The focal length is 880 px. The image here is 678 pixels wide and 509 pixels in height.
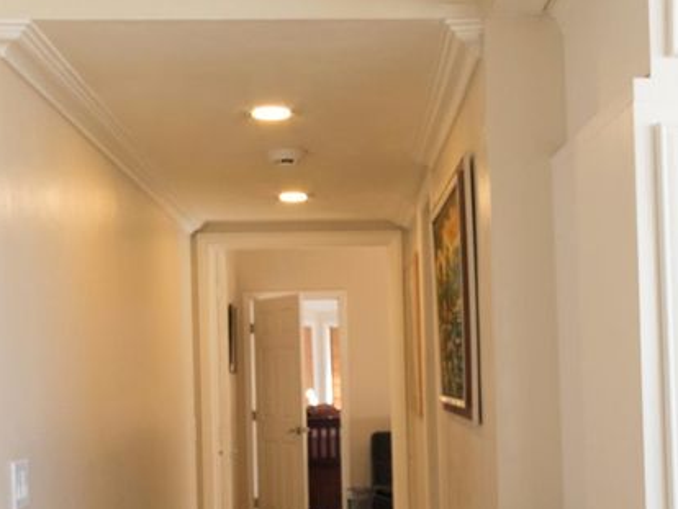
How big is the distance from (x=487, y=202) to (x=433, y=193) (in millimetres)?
1345

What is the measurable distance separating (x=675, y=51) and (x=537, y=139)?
0.52 m

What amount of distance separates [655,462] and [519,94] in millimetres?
972

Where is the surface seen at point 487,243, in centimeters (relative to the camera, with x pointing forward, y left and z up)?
(205, -35, 2)

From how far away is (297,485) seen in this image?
287 inches

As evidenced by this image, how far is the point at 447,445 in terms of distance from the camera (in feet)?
9.90

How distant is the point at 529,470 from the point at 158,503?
6.90ft

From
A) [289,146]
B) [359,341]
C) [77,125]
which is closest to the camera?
[77,125]

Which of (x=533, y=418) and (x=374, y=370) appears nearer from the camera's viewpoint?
(x=533, y=418)

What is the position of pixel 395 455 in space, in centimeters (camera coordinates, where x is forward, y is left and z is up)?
(476, -32, -112)

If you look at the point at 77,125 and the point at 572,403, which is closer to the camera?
the point at 572,403

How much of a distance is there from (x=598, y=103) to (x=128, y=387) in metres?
2.04

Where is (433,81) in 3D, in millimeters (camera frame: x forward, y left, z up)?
(2513, -272, 477)

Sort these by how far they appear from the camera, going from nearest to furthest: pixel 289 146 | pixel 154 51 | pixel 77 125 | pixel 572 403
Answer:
pixel 572 403, pixel 154 51, pixel 77 125, pixel 289 146

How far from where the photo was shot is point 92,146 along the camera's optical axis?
114 inches

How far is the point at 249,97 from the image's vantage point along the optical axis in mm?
2673

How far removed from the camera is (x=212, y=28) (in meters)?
2.17

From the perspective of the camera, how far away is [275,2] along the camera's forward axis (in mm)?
2115

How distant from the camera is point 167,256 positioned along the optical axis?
410 centimetres

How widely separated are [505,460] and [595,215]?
24.0 inches

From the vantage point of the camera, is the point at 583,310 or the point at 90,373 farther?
the point at 90,373

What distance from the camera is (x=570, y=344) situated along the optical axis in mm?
1894

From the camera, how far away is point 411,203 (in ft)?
13.9
